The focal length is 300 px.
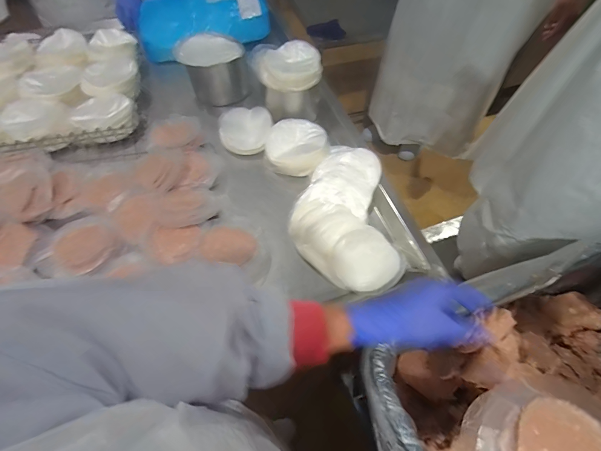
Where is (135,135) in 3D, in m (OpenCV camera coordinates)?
(-0.385, -0.211, 0.708)

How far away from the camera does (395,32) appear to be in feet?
4.351

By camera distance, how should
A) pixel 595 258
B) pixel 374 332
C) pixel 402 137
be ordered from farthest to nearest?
pixel 402 137 > pixel 595 258 > pixel 374 332

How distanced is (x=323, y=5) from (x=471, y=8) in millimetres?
903

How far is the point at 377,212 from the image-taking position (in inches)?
24.57

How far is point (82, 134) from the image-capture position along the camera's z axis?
0.639 meters

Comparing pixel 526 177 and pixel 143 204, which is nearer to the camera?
pixel 143 204

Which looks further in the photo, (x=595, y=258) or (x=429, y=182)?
(x=429, y=182)

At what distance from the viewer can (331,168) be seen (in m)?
0.617

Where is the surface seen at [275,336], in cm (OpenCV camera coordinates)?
(-2.6, 11.7, 31.9)

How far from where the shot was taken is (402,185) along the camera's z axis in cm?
162.3

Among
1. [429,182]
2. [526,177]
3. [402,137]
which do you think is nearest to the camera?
[526,177]

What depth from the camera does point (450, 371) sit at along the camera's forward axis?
1.551 feet

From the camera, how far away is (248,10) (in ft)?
3.020

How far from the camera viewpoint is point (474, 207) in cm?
83.2

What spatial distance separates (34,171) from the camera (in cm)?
57.5

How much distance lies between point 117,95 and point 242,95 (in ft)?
0.964

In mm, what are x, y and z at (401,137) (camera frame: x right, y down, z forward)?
(502, -437, 1499)

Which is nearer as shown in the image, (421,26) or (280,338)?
(280,338)

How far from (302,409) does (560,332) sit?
798 millimetres

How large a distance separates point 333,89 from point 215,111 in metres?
1.720

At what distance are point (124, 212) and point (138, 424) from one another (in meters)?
0.492

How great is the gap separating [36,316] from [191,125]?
59.8cm
